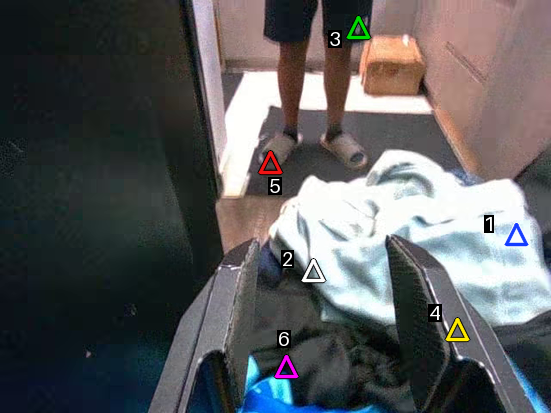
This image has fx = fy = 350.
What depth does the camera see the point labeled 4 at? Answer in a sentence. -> In this image, the depth of the point labeled 4 is roughly 7.0 centimeters.
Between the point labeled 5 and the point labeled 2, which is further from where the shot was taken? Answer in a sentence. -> Between the point labeled 2 and the point labeled 5, the one lying at greater depth is the point labeled 5.
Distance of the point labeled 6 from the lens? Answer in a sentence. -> The picture puts the point labeled 6 at a depth of 25.2 centimeters.
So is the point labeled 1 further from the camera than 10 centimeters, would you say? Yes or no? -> yes
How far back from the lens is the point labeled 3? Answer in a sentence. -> The distance between the lens and the point labeled 3 is 116.9 centimeters.
